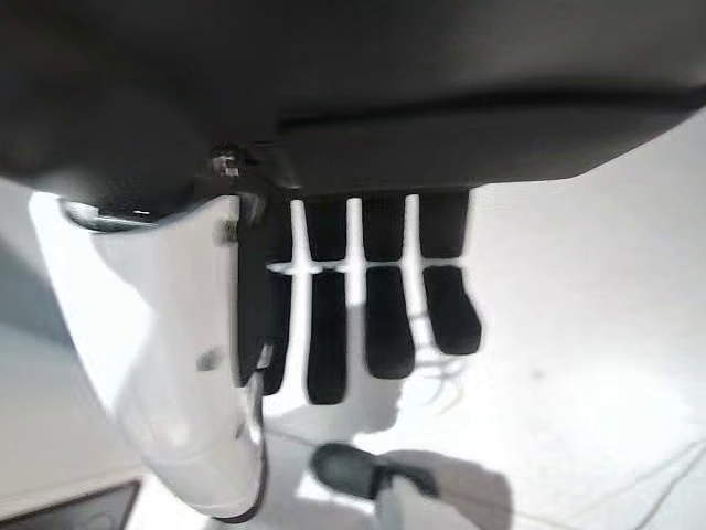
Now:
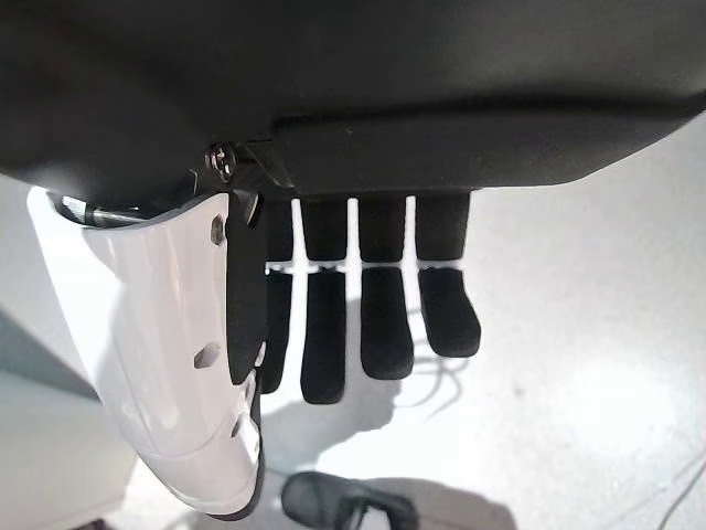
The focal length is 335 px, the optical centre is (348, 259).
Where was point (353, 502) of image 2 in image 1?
[378, 472]
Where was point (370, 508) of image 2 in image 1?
[394, 477]
